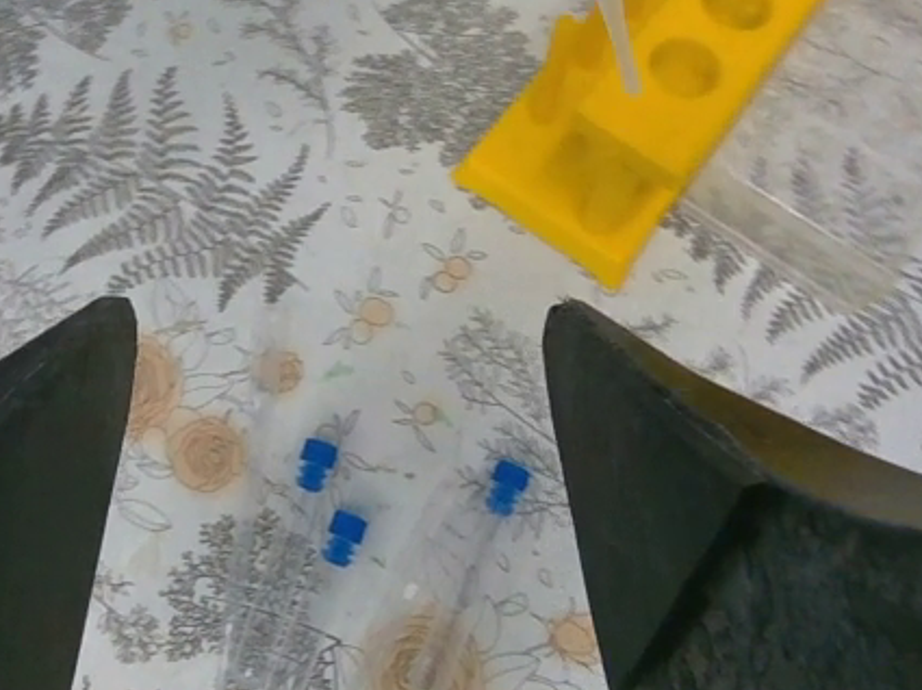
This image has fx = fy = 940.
which way should the gripper go, right or left, to line up with the long yellow holed rack located at (x=738, y=3)?
right
Moving the long yellow holed rack located at (x=738, y=3) toward the blue lid located at (x=350, y=524): is that a move to the left or to the right in this view?
left
As seen in the frame, should the blue lid located at (x=350, y=524) be carried up or down to reach the long yellow holed rack located at (x=738, y=3)?
up
